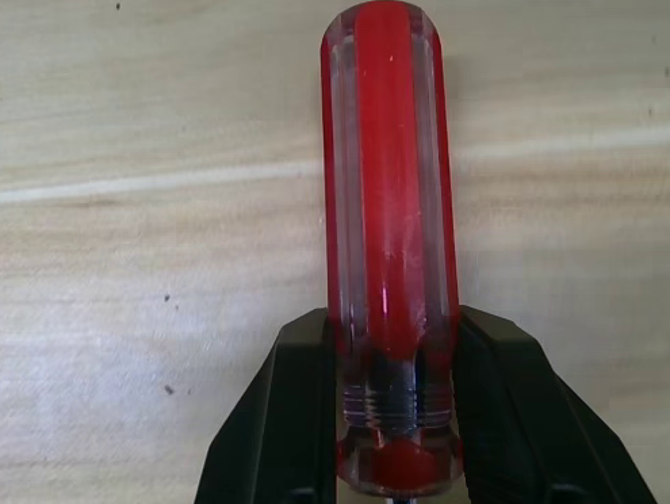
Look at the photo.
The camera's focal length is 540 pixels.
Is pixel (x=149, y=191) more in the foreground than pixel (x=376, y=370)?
No
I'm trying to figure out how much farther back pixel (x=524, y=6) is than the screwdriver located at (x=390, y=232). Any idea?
Around 2.9 cm, I think.
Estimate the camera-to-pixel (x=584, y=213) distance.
Close to 11.0 cm.
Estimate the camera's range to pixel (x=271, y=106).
It's 12.0 cm away.
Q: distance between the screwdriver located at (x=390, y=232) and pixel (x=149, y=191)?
Somewhere around 5.8 cm.
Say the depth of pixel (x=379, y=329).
Maybe 8.8 cm.
